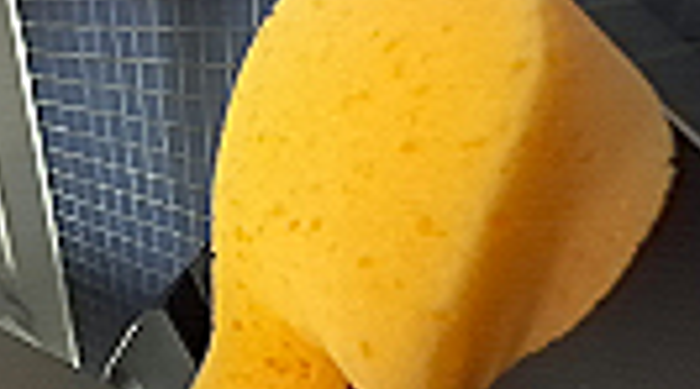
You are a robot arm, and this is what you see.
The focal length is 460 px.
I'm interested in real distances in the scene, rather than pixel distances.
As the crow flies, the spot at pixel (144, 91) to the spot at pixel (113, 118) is 11.7 cm.
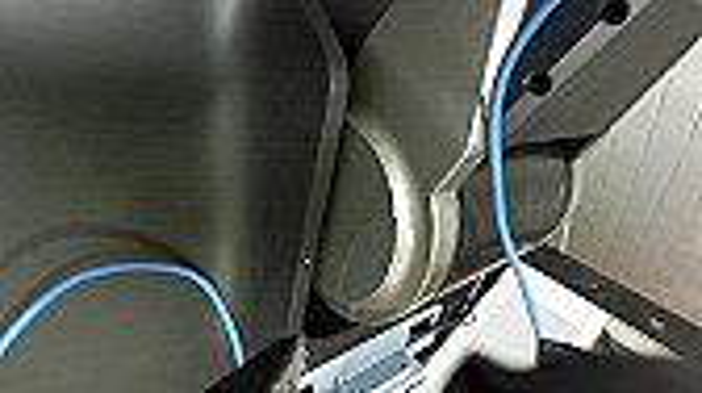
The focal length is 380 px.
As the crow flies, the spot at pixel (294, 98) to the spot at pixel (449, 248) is 9.5 cm.
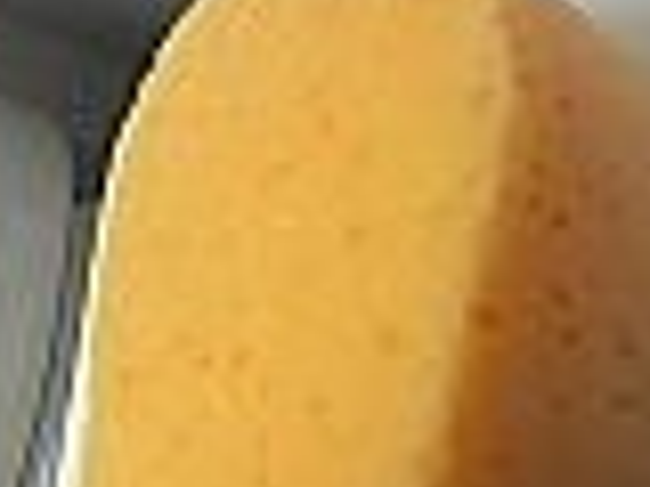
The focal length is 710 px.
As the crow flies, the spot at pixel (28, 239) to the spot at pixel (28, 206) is 1.6 cm.
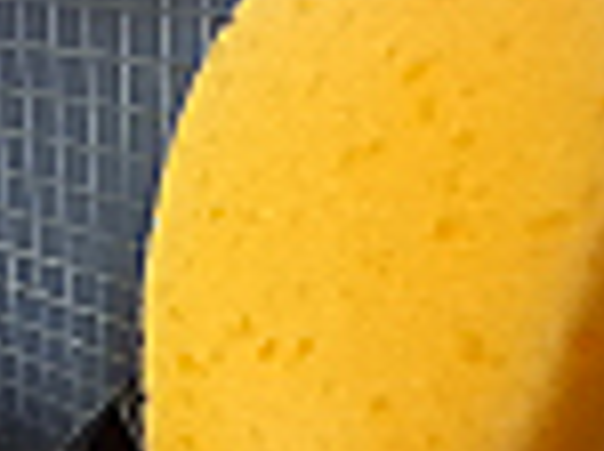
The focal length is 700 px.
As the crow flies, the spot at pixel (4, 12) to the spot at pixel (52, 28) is 8.2 cm.
